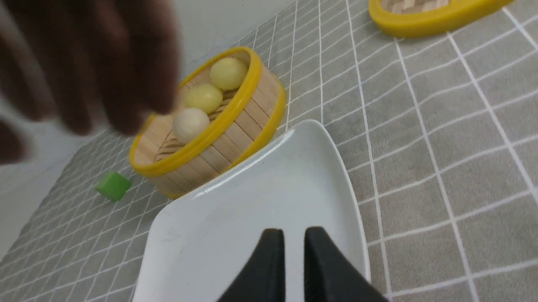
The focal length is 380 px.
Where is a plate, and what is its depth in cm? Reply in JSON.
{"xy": [284, 191], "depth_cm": 37.0}
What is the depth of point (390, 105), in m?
0.366
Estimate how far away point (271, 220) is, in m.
0.354
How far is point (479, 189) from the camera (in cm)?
25.2
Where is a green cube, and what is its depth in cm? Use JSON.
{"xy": [112, 187], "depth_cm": 62.8}
